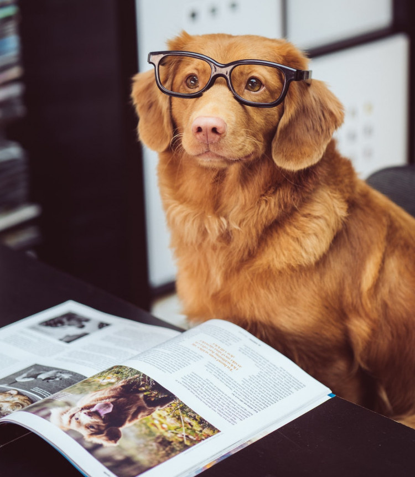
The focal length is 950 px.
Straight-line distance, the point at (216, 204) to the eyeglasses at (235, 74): 13.2 cm.
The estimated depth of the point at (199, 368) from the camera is 72.7 cm.
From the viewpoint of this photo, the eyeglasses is 82.1 cm away.
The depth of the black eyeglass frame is 80.2 cm.
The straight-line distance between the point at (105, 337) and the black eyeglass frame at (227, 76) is 24.5 cm.
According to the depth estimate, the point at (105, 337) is 81.0 cm from the camera.
